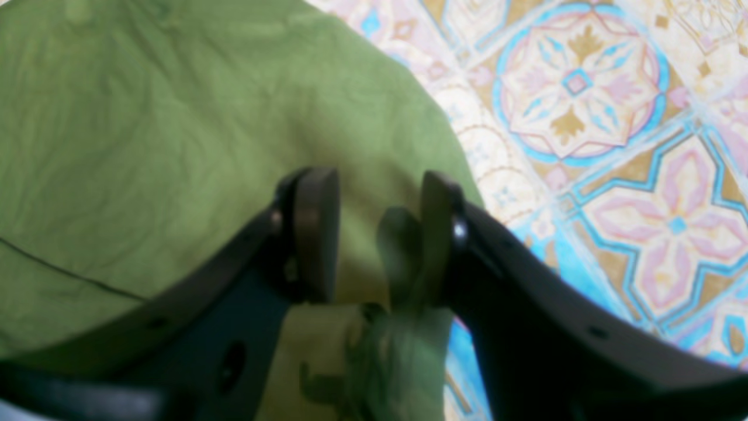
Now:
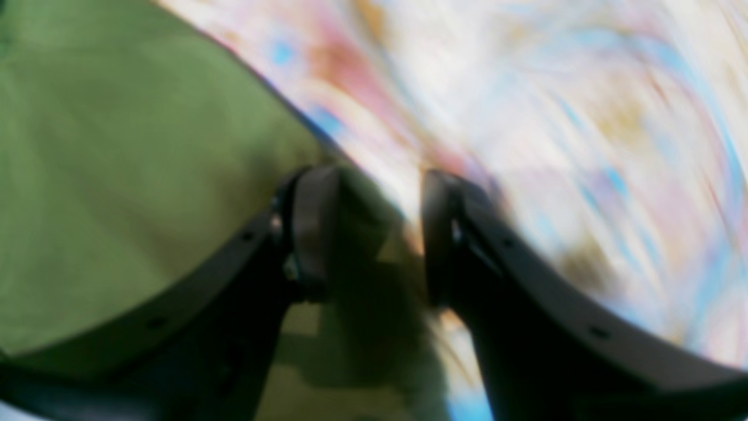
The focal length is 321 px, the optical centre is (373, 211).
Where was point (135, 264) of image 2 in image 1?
[247, 150]
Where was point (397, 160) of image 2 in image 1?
[437, 68]
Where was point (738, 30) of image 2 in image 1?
out of view
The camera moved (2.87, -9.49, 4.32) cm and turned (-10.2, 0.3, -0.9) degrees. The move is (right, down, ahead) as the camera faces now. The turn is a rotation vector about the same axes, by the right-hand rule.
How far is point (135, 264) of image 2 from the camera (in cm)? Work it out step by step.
In image 1: (247, 150)
Lens distortion: small
With the camera's turn undone = (247, 150) rotated by (10.2, -0.3, 0.9) degrees = (240, 86)
Disparity in y = 86 − 264 = -178 px
Pixels from centre = 86 − 211 = -125 px
Depth = (focal length × move down − pixels from centre × move ahead) ÷ disparity = (321 × (-9.49) − (-125) × 4.32) ÷ (-178) = (-3046.29 − (-540)) ÷ (-178) = -2506.29 ÷ (-178) = 14.1 cm
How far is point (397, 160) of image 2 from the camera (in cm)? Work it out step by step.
In image 1: (437, 68)
Lens distortion: small
With the camera's turn undone = (437, 68) rotated by (10.2, -0.3, 0.9) degrees = (445, -6)
Disparity in y = -6 − 160 = -166 px
Pixels from centre = -6 − 211 = -217 px
Depth = (focal length × move down − pixels from centre × move ahead) ÷ disparity = (321 × (-9.49) − (-217) × 4.32) ÷ (-166) = (-3046.29 − (-937.44)) ÷ (-166) = -2108.85 ÷ (-166) = 12.7 cm
